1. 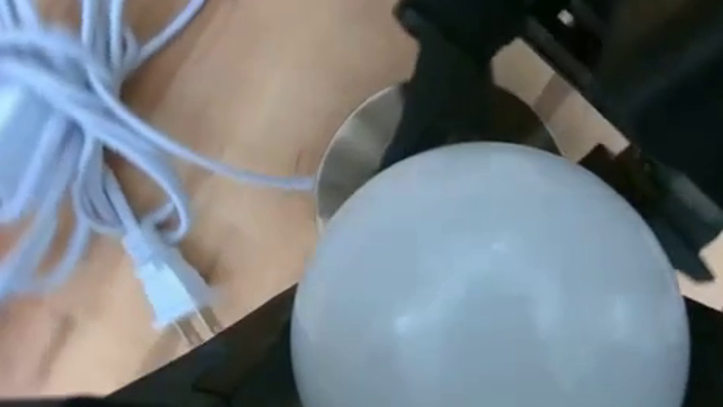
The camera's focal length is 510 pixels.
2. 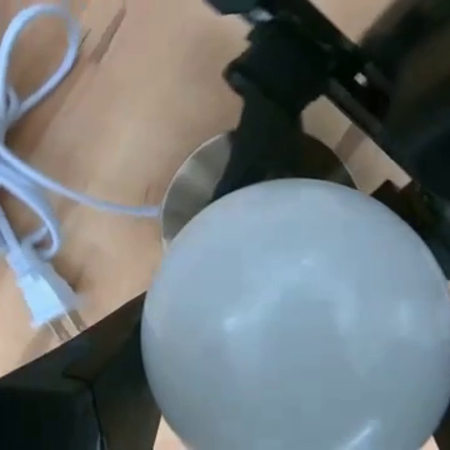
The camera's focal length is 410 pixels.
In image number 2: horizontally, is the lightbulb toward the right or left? Right.
